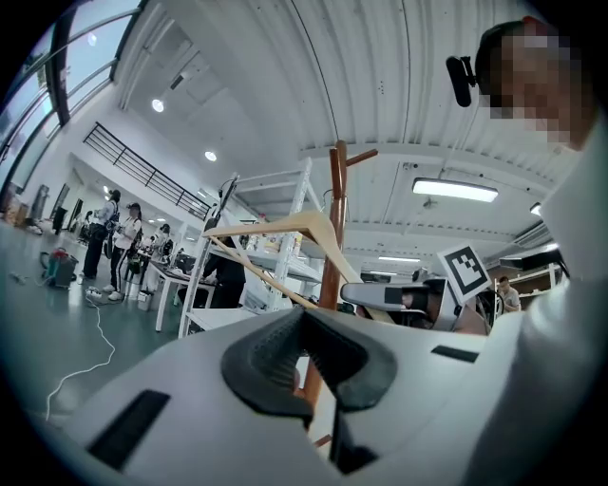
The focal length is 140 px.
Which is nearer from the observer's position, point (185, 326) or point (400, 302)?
point (400, 302)

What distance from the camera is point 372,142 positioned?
1393 millimetres

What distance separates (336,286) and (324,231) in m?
0.10

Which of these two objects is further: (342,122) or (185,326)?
(342,122)

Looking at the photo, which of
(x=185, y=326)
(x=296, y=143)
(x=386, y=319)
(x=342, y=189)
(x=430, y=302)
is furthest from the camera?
(x=296, y=143)

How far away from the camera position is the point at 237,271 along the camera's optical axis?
74.69 inches

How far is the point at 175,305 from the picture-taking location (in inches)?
79.93

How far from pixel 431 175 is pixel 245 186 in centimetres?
231.7

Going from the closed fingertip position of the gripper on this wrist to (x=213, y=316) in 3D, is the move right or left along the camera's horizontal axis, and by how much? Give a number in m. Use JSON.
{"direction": "left", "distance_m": 0.573}

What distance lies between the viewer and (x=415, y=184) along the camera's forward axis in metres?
1.35

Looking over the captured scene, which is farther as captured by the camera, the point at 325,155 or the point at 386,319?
the point at 325,155

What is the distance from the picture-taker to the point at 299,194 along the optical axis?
65.6 cm

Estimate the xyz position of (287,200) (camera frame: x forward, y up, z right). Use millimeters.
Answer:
(961, 277, -110)

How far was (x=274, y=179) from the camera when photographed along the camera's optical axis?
0.81 m

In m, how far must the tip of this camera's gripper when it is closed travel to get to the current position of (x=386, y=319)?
0.13

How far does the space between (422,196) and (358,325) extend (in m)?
2.83

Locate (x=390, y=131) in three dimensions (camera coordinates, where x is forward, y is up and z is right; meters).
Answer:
(1.192, 1.191, 0.948)

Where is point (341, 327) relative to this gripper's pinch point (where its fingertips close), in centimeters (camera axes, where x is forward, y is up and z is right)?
(-3.0, 0.0, 1.6)

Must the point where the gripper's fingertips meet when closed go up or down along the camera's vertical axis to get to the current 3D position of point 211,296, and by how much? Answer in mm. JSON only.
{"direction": "down", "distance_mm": 771}

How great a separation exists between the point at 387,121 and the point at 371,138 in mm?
257

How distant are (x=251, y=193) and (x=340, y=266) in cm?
90.9

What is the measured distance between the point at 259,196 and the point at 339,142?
29.06 inches

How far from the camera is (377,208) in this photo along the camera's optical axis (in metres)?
2.67

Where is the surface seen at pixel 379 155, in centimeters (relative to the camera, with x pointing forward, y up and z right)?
(134.9, 95.4, 84.3)

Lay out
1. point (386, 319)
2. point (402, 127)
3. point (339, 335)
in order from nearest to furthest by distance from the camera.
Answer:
point (339, 335) → point (386, 319) → point (402, 127)

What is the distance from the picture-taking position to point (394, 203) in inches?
92.94

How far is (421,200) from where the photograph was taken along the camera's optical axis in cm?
206.4
